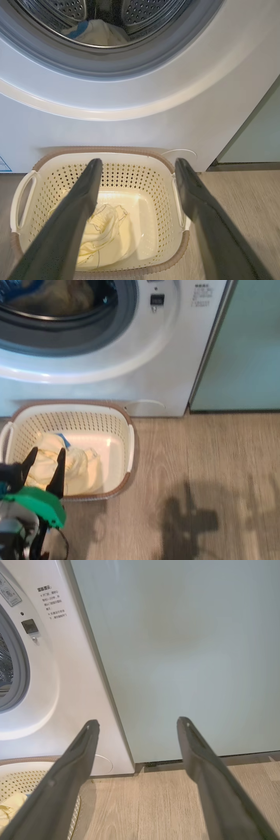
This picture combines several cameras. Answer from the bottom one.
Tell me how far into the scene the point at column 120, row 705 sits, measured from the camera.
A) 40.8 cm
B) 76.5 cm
A
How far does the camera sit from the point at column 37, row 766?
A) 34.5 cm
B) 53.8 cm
B
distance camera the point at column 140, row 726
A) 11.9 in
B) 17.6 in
B
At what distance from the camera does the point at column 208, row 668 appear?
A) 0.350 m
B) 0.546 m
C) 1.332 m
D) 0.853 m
A
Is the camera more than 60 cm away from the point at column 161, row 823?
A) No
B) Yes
A
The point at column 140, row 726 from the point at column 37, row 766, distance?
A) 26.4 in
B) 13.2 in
B
